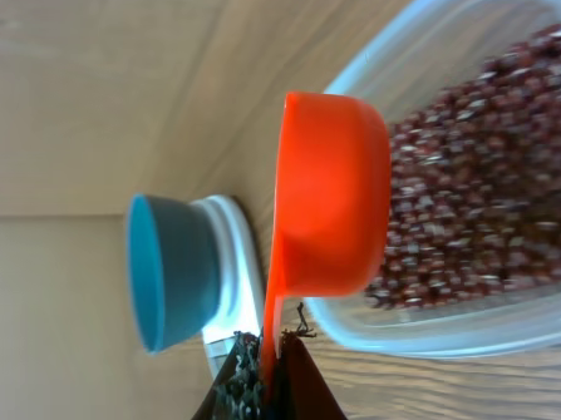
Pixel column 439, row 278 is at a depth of 17.9 cm.
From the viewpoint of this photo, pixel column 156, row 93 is 63.5 cm away.
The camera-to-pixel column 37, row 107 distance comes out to 61.5 cm.
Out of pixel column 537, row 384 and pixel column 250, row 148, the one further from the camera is pixel column 250, row 148.
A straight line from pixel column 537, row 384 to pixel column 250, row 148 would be 32.1 cm long.
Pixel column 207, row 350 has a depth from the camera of 50.5 cm.
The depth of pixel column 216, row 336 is 47.1 cm.
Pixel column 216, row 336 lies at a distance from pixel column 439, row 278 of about 34.6 cm.
